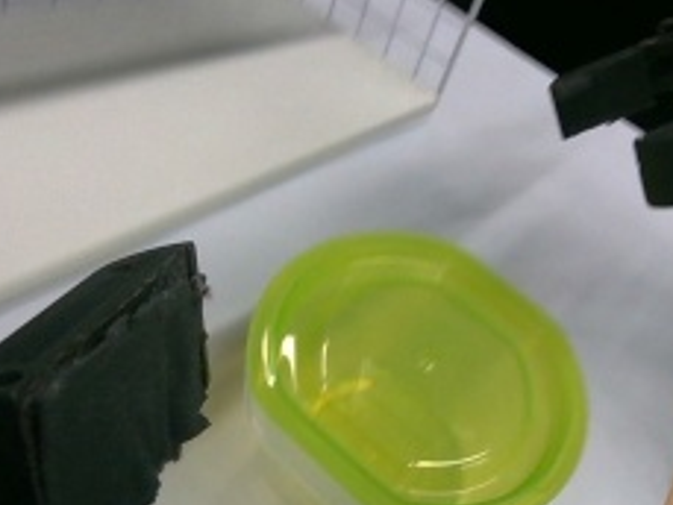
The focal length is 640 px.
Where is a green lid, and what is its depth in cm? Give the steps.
Position in the image: (415, 377)
Endpoints: (301, 257), (542, 503)
Apparent size = sqrt((542 - 301)^2 + (503 - 257)^2) = 344 px
Real size ≈ 10.0 cm
Distance from the camera = focal length * real size / apparent size = 640 * 10.0 / 344 = 18.6 cm
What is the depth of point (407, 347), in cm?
20.1
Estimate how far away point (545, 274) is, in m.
0.35
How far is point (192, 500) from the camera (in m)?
0.20
